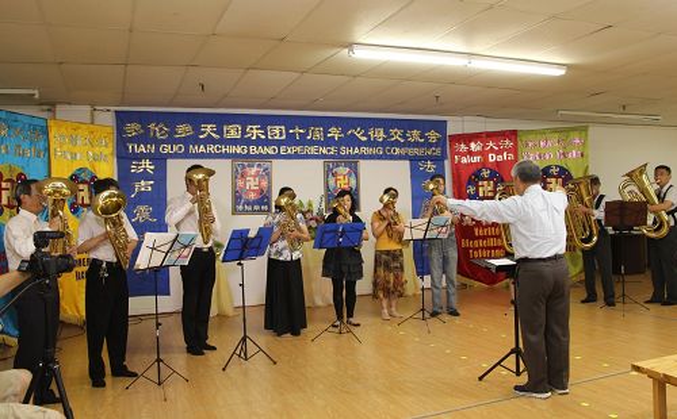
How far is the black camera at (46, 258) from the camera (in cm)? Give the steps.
Edge pixels: (19, 265), (75, 265)
True size ≈ 29.2 cm
Size in pixels = 75 − 19 = 56 px
Focal length ≈ 550 px
Depth = focal length × true size / size in pixels = 550 × 29.2 / 56 = 286.8 cm
